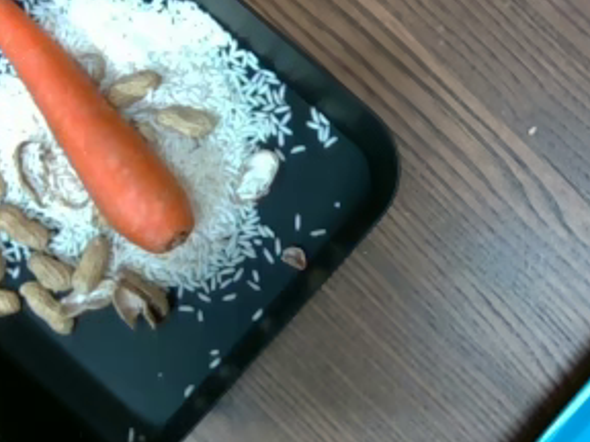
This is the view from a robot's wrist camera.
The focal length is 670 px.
Query: How far from the camera would you say the spot at (423, 177) is?
A: 52.3 centimetres B: 13.8 centimetres C: 26.8 centimetres D: 7.1 centimetres
Result: C
Query: Checking: how far is the spot at (66, 181) from my camera right now?
A: 60.3 centimetres B: 27.5 centimetres
Result: B
Query: How far is the spot at (392, 375) from the spot at (410, 318), in centimetres?
Result: 2.5 centimetres
Query: How far off is the spot at (76, 123) from whoever took this picture?
A: 24.6 centimetres B: 39.9 centimetres C: 15.1 centimetres
Result: A
